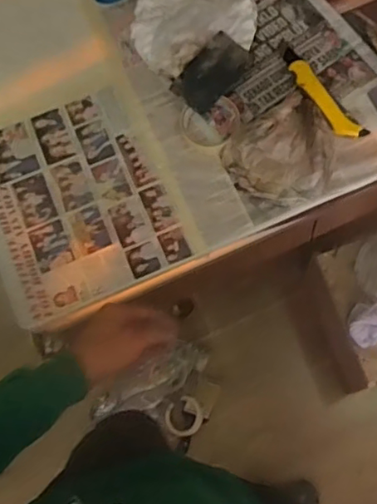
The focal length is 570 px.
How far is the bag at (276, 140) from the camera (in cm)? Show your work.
Edge pixels: (236, 188), (330, 128)
True span across the view ≈ 15.7 cm
Span in the image = √((330 − 236)² + (188 − 128)²) = 112 px
Distance from the camera = focal length × true span ÷ span in the image = 570 × 15.7 ÷ 112 = 79.9 cm
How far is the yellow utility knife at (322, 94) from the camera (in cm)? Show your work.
Edge pixels: (282, 51), (360, 137)
True span across the view ≈ 17.1 cm
Span in the image = √((360 − 282)² + (137 − 51)²) = 116 px
Distance from the camera = focal length × true span ÷ span in the image = 570 × 17.1 ÷ 116 = 84.0 cm
